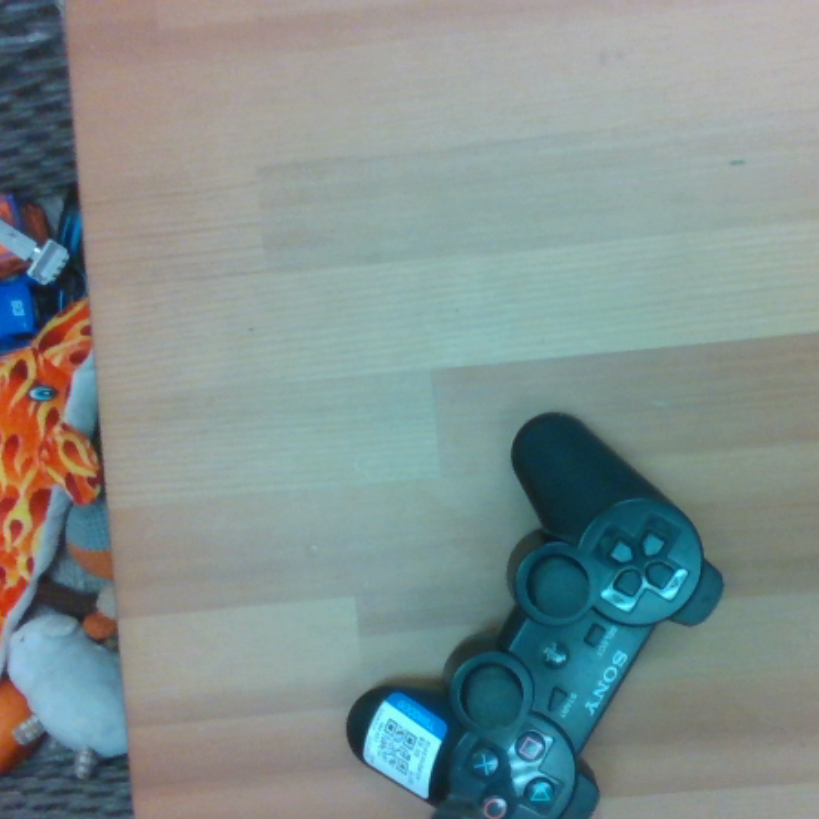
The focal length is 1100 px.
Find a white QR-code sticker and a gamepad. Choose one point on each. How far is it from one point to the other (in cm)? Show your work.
White QR-code sticker: at (405, 734), depth ≈ 38.1 cm
Gamepad: at (498, 739), depth ≈ 37.7 cm
Gap across the image ≈ 3.2 cm
Depth gap = 38.1 - 37.7 = 0.4 cm
Distance = √(gap across the image² + depth gap²) = √(3.2² + 0.4²) = 3.2 cm
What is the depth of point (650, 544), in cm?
37.7
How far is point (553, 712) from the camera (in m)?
0.383
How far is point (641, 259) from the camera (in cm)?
42.0
